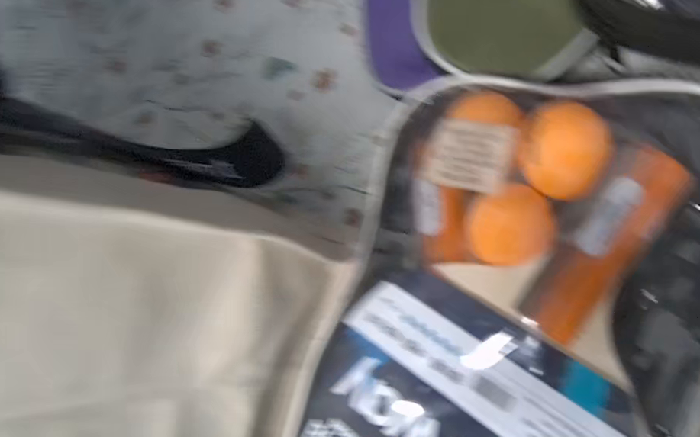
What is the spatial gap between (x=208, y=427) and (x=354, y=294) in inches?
3.28

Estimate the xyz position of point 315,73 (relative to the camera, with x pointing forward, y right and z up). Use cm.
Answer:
(36.2, -1.9, 8.9)

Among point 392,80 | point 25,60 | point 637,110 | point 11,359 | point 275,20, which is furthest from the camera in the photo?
point 25,60

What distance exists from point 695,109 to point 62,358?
0.246 m

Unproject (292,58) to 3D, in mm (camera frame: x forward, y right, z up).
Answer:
(378, -35, 102)

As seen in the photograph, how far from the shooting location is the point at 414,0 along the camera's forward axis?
0.294 m

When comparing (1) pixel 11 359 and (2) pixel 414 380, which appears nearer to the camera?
(1) pixel 11 359

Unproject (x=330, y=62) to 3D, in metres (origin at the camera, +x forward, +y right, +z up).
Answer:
(0.358, -0.009, 0.095)

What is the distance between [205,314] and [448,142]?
128mm

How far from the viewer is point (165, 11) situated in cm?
47.6

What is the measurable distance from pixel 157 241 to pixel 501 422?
0.144 meters

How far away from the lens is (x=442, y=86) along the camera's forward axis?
26.4cm

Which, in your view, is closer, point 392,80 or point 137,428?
point 137,428

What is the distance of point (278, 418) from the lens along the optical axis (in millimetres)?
257

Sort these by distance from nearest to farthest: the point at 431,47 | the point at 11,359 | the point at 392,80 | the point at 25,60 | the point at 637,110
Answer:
the point at 11,359 < the point at 637,110 < the point at 431,47 < the point at 392,80 < the point at 25,60

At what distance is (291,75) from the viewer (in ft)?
1.227

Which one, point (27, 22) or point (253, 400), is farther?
point (27, 22)

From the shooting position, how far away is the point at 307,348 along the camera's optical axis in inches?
10.25

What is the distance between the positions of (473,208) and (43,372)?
167mm

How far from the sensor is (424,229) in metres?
0.243

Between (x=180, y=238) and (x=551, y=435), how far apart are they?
0.155 m

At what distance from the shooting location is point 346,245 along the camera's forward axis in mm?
288

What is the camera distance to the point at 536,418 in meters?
0.188
